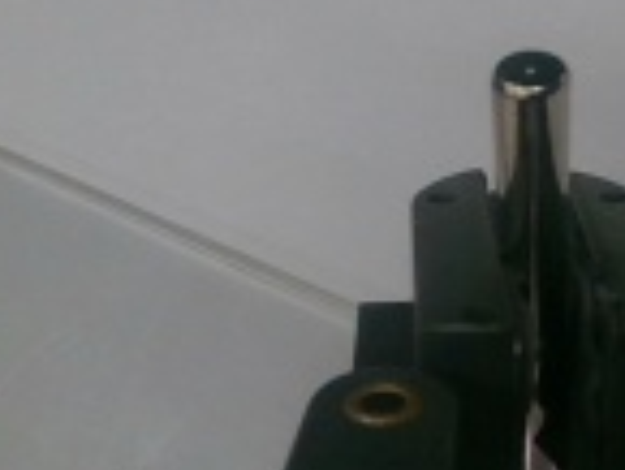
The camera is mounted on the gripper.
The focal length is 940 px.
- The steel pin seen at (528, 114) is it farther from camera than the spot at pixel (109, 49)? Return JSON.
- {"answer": false}
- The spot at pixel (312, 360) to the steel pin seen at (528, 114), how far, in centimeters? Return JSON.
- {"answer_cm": 7.5}
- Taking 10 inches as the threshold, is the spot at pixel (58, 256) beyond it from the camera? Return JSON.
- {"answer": false}
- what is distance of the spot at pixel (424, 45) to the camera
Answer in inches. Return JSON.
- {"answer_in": 6.6}
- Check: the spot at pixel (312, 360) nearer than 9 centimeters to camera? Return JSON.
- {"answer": false}
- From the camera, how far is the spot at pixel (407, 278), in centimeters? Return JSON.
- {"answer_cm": 14.3}
